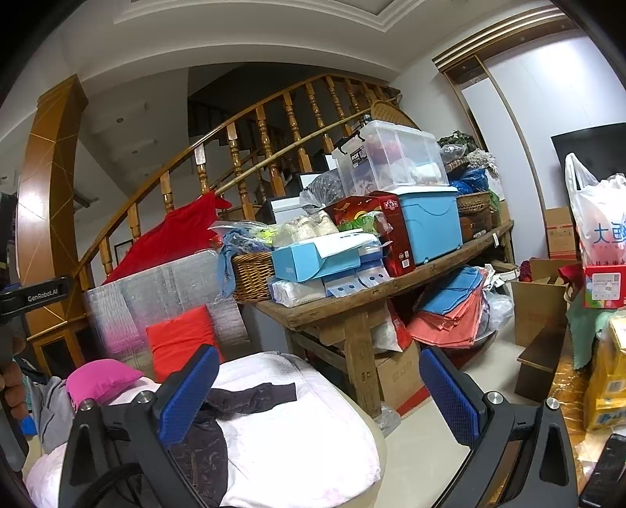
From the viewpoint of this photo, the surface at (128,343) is 1094 millimetres away.
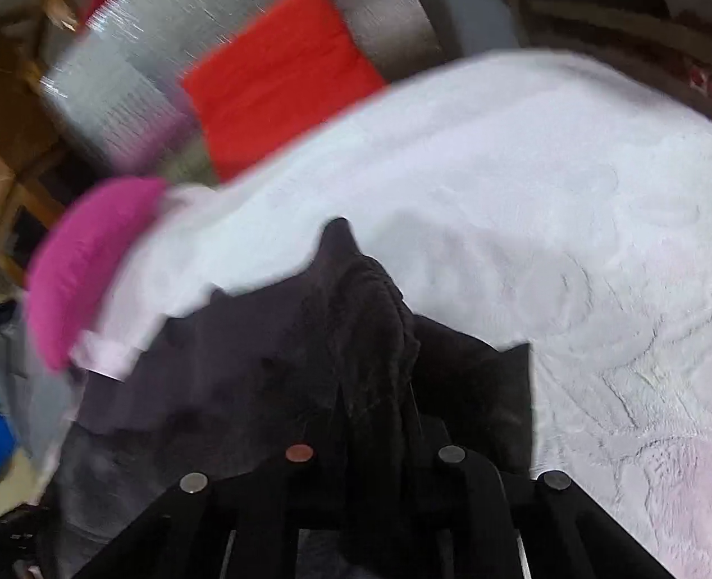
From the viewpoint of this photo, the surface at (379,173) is 356 millimetres away.
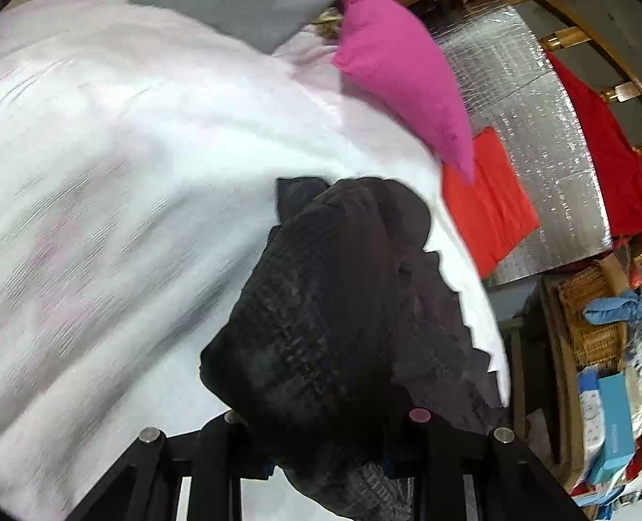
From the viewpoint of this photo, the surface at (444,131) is 436 millimetres away.
